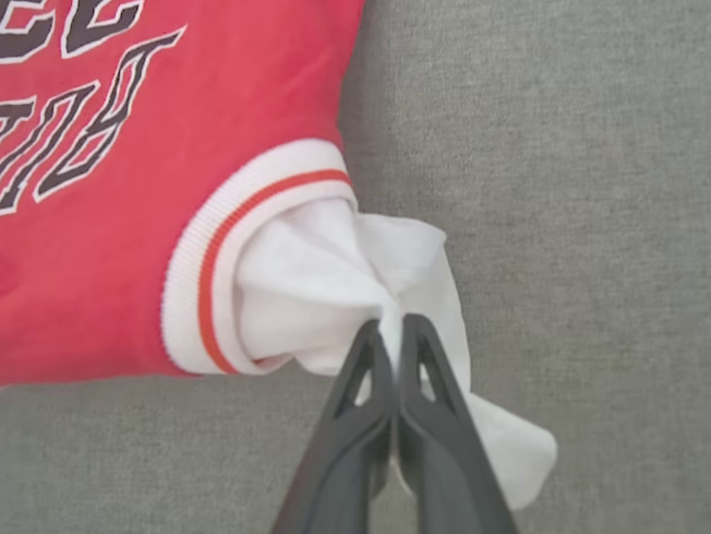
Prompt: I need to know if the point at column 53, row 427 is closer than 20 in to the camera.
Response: Yes.

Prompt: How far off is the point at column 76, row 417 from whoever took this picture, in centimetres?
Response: 21 cm.

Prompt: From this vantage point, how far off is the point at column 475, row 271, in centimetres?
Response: 18 cm.

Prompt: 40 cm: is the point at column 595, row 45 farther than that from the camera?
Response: No.

